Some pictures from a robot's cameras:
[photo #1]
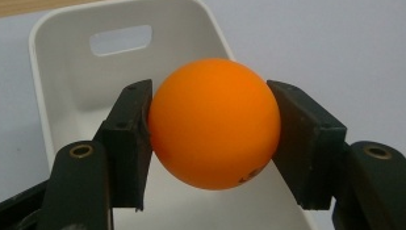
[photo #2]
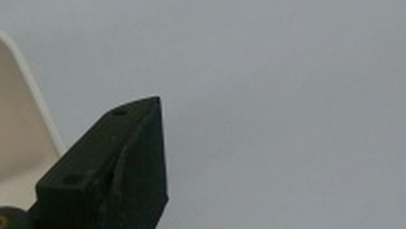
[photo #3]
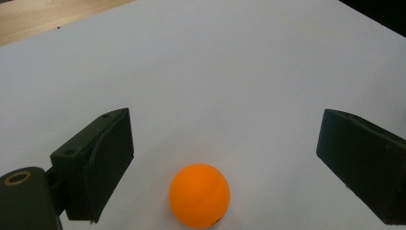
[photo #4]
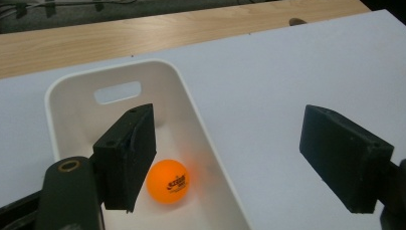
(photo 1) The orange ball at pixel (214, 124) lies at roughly 83 mm from the camera.
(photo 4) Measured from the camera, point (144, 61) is 182 mm away.
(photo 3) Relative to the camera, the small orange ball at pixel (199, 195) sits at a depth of 124 mm.
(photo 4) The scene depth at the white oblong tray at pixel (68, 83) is 165 mm.
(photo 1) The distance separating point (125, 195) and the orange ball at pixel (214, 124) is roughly 33 mm.
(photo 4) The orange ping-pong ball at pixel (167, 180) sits 201 mm from the camera.
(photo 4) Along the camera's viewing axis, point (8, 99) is 250 mm out.
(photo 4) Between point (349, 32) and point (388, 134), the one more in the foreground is point (388, 134).
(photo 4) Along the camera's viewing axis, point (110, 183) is 71 mm out.
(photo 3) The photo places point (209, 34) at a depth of 256 mm.
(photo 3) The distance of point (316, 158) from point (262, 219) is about 79 mm.
